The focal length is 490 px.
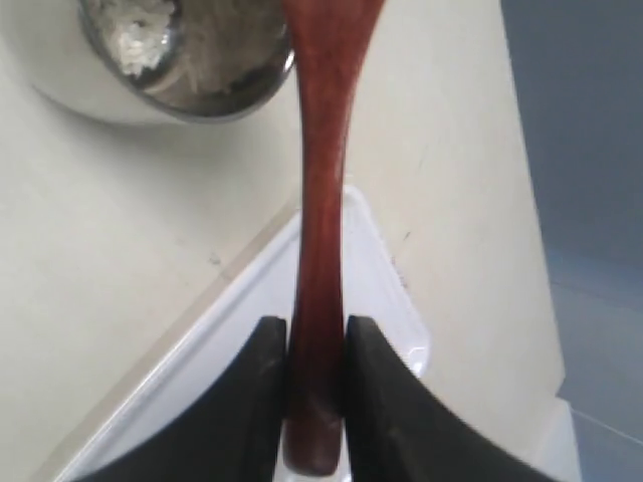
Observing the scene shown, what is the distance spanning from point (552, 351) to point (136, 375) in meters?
0.55

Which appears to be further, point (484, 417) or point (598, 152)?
point (598, 152)

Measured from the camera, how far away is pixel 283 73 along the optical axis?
0.475 feet

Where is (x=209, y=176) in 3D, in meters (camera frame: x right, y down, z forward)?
(-0.050, -0.020, 0.225)

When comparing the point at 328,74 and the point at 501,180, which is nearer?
the point at 328,74

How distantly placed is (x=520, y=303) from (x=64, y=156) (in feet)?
1.52

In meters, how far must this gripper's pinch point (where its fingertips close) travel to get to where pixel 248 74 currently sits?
0.09

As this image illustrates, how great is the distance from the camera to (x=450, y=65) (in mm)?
345

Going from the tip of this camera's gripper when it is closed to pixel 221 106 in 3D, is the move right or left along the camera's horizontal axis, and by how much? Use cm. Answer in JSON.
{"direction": "left", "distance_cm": 2.9}

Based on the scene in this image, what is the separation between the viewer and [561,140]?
2.309 feet

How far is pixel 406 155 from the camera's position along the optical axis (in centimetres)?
32.8

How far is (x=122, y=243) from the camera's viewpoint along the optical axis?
0.665 feet

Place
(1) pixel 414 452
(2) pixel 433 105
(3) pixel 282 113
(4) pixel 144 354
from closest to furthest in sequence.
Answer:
(1) pixel 414 452 < (4) pixel 144 354 < (3) pixel 282 113 < (2) pixel 433 105

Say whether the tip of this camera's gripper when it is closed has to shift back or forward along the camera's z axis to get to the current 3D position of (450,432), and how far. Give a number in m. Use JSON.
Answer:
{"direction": "back", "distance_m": 0.049}

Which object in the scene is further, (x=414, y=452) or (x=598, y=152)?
(x=598, y=152)

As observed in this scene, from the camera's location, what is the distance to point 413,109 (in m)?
0.32

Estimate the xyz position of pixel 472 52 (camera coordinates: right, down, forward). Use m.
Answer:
(0.111, -0.122, 0.362)

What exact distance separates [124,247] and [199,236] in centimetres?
3.5

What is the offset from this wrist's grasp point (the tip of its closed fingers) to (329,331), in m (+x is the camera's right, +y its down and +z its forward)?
(0.002, -0.009, -0.017)

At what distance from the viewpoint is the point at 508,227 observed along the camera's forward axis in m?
0.46

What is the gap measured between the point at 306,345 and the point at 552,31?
62.2 centimetres

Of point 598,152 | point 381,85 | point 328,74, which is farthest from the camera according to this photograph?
point 598,152

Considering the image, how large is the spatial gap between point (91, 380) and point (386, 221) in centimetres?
19.4

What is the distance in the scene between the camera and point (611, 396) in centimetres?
95.0

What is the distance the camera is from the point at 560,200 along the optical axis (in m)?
0.79

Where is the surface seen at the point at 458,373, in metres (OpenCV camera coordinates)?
(0.124, 0.137, 0.446)

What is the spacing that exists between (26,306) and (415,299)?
261 millimetres
